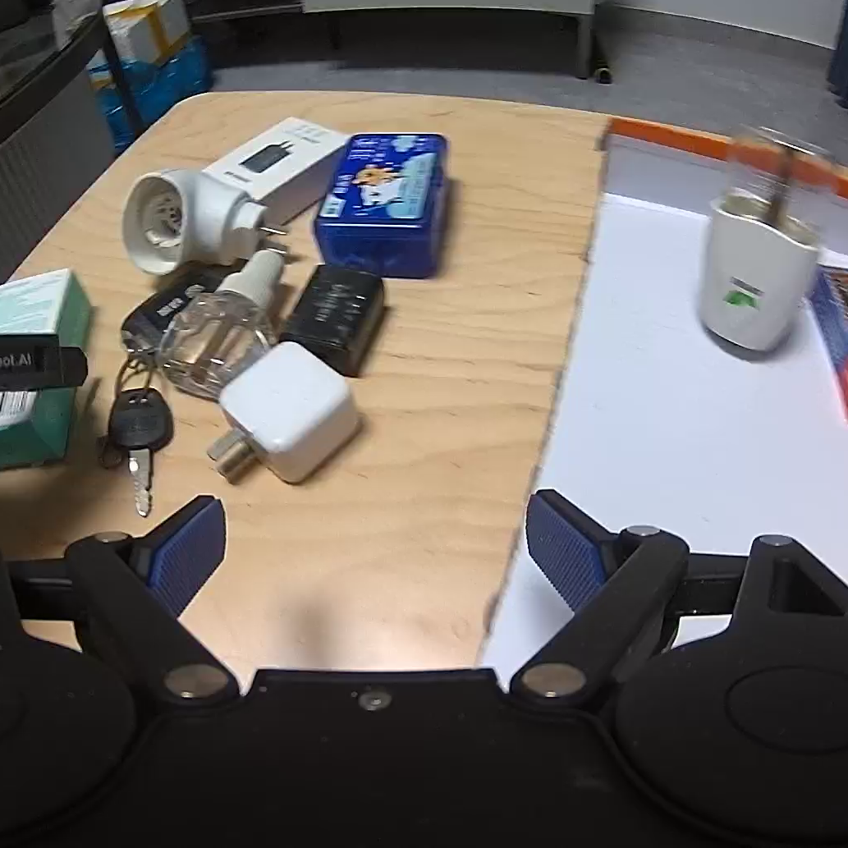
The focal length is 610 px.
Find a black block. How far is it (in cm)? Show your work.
Location: (333, 315)
Edge pixels: (299, 295), (379, 335)
Size in pixels = sqrt((379 - 299)^2 + (335 - 295)^2) = 89 px
True size ≈ 3.8 cm
Depth = focal length * true size / size in pixels = 610 * 3.8 / 89 = 26.0 cm
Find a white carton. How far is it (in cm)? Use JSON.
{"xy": [281, 162], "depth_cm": 32.8}
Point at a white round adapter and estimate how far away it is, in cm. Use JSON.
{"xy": [183, 221], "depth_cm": 27.6}
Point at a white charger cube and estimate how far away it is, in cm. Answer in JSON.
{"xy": [288, 409], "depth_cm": 21.8}
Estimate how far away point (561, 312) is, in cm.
27.1
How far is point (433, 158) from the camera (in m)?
0.303
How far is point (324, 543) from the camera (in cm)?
21.2
